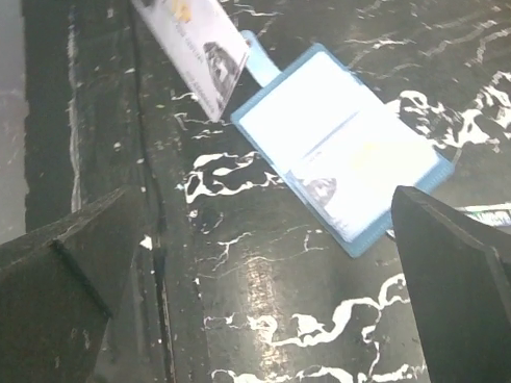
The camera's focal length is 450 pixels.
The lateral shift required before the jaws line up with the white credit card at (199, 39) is 29 mm to the left.
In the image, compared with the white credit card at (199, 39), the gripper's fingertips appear lower.
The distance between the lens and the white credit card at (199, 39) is 196 mm.
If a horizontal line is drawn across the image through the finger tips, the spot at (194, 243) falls below it.
